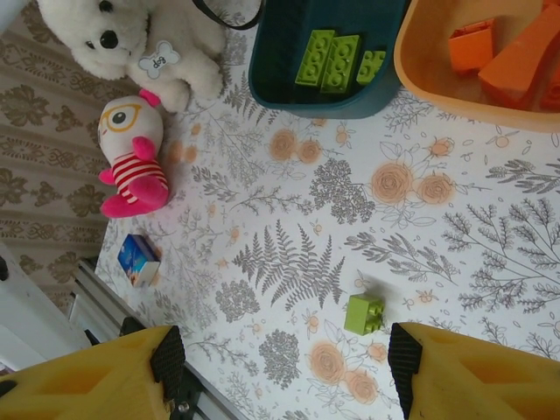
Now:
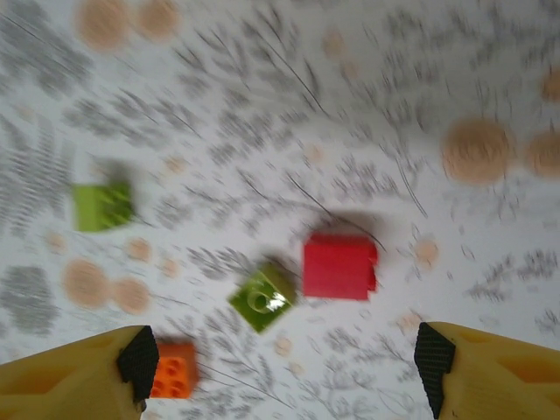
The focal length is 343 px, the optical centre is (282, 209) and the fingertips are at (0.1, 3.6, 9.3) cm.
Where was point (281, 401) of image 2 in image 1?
out of view
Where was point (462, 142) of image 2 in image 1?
out of view
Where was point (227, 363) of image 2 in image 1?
out of view
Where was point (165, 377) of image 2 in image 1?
out of view
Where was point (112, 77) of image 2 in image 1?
[390, 221]
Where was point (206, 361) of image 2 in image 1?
out of view
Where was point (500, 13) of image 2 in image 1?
out of view
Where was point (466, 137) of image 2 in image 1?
out of view
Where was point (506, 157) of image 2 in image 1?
out of view
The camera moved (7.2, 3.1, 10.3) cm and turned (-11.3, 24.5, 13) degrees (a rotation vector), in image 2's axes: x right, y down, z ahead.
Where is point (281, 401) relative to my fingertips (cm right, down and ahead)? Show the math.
Match in image 1: out of view, so can't triangulate
Depth by eye ≈ 24.6 cm
Right of the camera = (x − centre x) × depth / focal length = (281 − 282) × 24.6 / 343 = -0.1 cm
Down from the camera = (y − centre y) × depth / focal length = (401 − 209) × 24.6 / 343 = 13.8 cm
Offset = (right, down, depth) − fingertips = (-0.1, 13.8, 24.6) − (0.1, 3.6, 9.3) = (-0.2, 10.2, 15.3) cm
Between the fingers? no
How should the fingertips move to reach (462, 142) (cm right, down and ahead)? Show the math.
Match in image 1: out of view, so can't triangulate
Depth by eye ≈ 20.0 cm
Right of the camera = (x − centre x) × depth / focal length = (462 − 282) × 20.0 / 343 = 10.5 cm
Down from the camera = (y − centre y) × depth / focal length = (142 − 209) × 20.0 / 343 = -3.9 cm
Offset = (right, down, depth) − fingertips = (10.5, -3.9, 20.0) − (0.1, 3.6, 9.3) = (10.4, -7.5, 10.7) cm
Between the fingers? no
